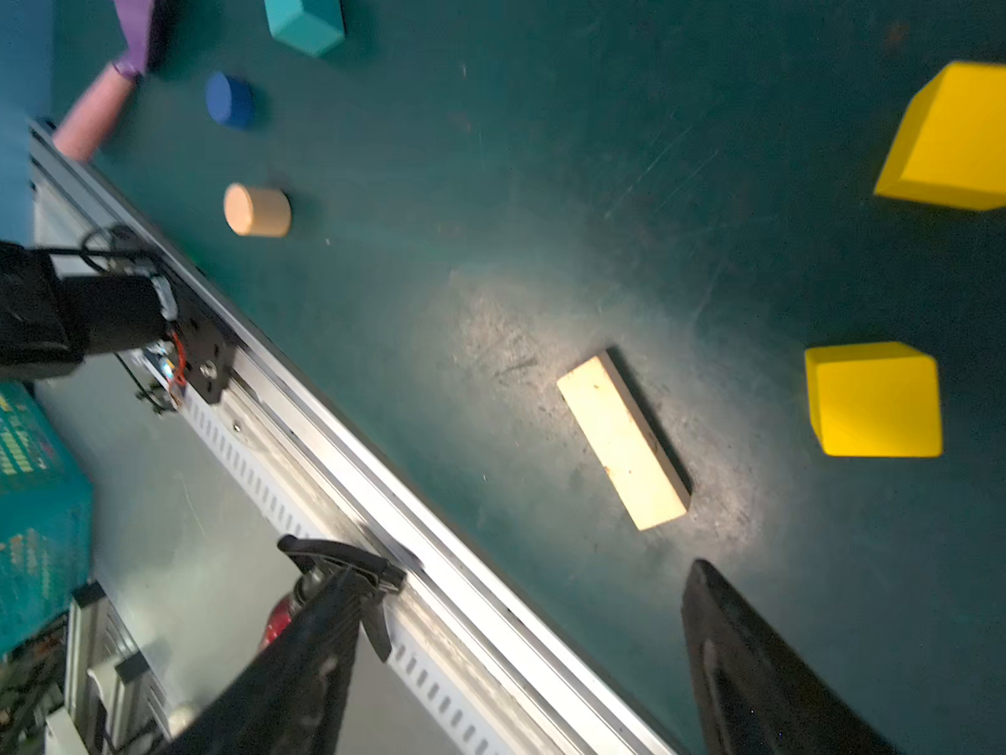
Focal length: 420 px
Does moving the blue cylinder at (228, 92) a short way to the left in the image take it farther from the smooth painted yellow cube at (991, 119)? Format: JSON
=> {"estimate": "yes"}
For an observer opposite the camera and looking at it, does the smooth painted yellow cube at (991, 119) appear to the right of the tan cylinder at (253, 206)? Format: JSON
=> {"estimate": "no"}
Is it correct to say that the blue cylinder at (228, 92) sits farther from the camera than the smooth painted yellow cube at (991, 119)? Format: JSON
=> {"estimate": "yes"}
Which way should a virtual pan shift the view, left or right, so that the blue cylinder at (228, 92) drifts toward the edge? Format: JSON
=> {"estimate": "right"}
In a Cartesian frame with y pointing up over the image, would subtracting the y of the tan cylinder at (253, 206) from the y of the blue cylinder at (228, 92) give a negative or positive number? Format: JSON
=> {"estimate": "positive"}
